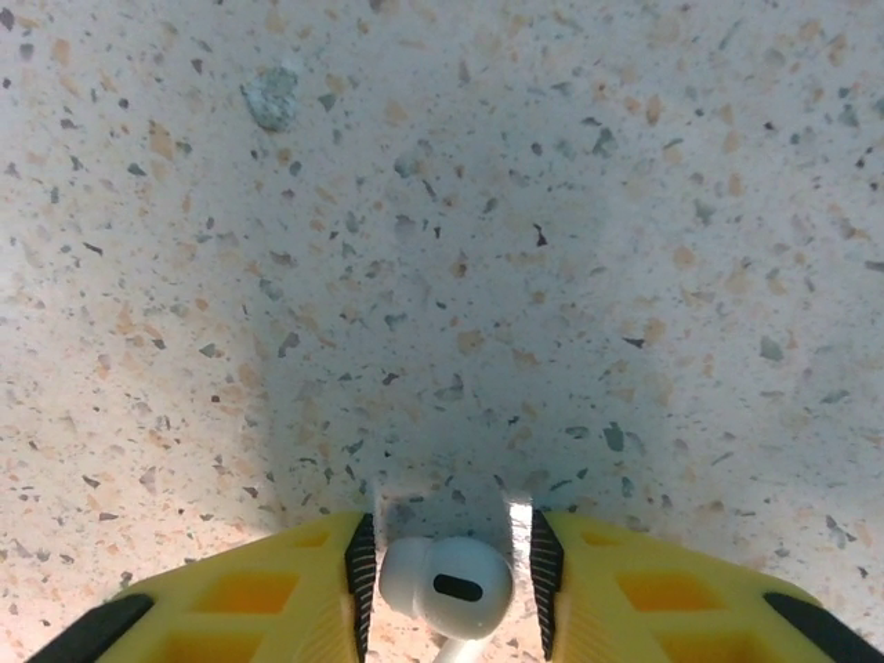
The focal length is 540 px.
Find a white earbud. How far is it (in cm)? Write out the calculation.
Position in the image: (445, 583)
Edge pixels: (386, 600), (510, 600)
Size in pixels = 510 - 386 = 124 px
True size ~ 2.1 cm
Depth = focal length * true size / size in pixels = 540 * 2.1 / 124 = 9.1 cm
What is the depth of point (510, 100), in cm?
7.4
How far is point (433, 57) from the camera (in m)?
0.07
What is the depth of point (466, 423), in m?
0.09
